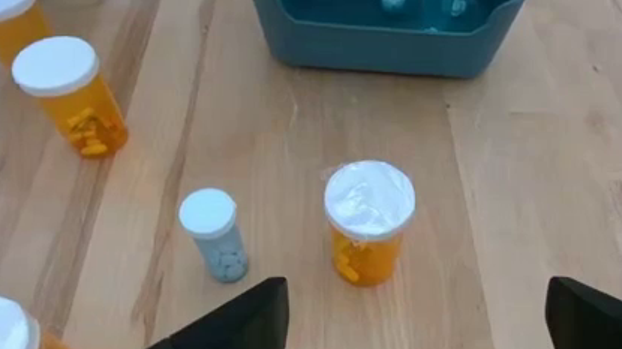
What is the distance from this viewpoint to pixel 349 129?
1.153ft

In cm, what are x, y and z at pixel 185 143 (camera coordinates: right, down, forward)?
(-8.5, -2.1, 35.0)

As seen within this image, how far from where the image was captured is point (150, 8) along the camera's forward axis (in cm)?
44.5

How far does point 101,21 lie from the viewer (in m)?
0.435

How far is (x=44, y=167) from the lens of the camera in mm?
342

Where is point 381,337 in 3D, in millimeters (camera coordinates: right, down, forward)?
(39, 90, 258)

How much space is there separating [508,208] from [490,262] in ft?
0.143

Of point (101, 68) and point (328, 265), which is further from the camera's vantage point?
point (101, 68)

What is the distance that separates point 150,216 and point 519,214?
23.5 cm

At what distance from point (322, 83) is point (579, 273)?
22.8cm

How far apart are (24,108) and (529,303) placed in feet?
1.211

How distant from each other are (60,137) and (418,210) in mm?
251

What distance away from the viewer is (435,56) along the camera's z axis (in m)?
0.354

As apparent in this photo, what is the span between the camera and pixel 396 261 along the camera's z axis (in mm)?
274

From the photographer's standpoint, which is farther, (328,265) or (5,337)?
(328,265)

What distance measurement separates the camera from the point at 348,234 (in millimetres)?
229

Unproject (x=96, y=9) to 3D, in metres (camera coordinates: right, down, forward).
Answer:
(-0.179, -0.139, 0.445)

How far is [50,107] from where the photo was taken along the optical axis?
0.306 metres

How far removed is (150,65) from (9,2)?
93 mm

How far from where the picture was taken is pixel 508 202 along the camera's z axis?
0.307m

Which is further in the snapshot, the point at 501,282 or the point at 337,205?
the point at 501,282

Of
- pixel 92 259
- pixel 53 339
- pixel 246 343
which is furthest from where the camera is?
pixel 92 259

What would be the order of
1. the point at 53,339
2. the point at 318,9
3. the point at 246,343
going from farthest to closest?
the point at 318,9 > the point at 53,339 > the point at 246,343
